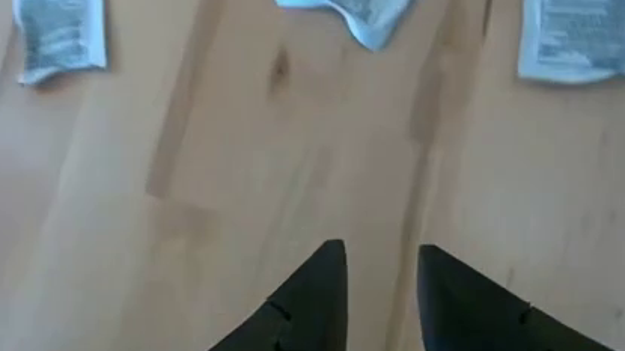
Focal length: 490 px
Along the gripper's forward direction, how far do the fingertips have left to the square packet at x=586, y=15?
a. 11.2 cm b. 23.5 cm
a
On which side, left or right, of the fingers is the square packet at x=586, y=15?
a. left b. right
b
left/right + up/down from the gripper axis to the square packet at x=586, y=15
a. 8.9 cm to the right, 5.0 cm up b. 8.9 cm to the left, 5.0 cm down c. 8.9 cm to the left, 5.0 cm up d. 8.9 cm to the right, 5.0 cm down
a
